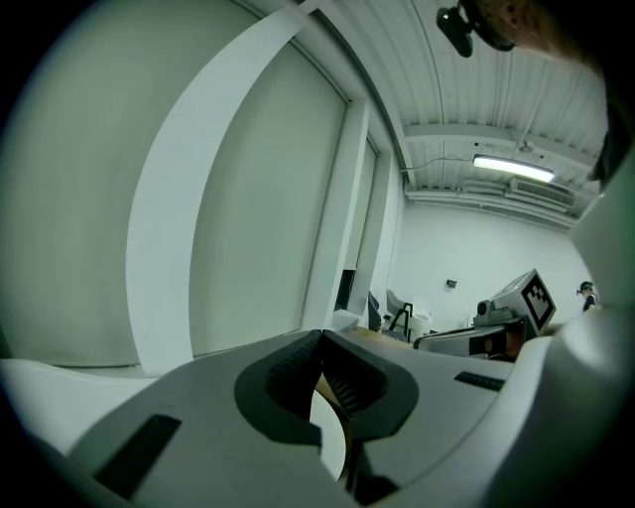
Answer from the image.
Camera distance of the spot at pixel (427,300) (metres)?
2.28m
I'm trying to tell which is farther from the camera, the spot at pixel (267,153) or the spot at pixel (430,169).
The spot at pixel (430,169)
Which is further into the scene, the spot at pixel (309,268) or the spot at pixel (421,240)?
The spot at pixel (421,240)
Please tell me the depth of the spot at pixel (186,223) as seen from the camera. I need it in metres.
0.38m
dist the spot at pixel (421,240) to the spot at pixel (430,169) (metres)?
1.35m
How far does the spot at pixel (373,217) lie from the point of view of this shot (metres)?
1.77m
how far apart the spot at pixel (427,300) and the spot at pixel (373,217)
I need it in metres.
1.85m
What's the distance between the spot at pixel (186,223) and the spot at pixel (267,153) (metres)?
0.58m
